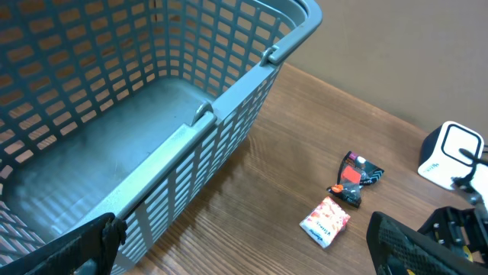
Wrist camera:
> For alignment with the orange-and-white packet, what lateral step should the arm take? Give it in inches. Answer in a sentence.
With respect to the gripper tips, the lateral displacement of the orange-and-white packet is 5.3 in right.
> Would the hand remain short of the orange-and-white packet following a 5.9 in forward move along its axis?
yep
